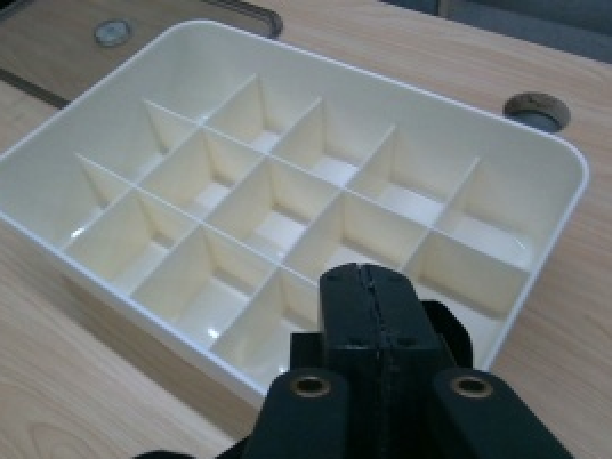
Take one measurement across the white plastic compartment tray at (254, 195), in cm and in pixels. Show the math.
Actual size ~ 30.9 cm
Opposite edges: (27, 137), (516, 309)
Size in pixels = sqrt((516 - 27)**2 + (309 - 137)**2) = 518 px
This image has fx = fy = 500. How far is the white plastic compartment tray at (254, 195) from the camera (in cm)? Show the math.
Distance from the camera = focal length * actual size / size in pixels = 500 * 30.9 / 518 = 29.8 cm
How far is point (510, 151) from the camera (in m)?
0.281
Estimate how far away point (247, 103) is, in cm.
36.5
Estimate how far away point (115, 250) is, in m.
0.319
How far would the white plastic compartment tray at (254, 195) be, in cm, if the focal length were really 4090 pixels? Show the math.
Distance from the camera = focal length * actual size / size in pixels = 4090 * 30.9 / 518 = 244.0 cm
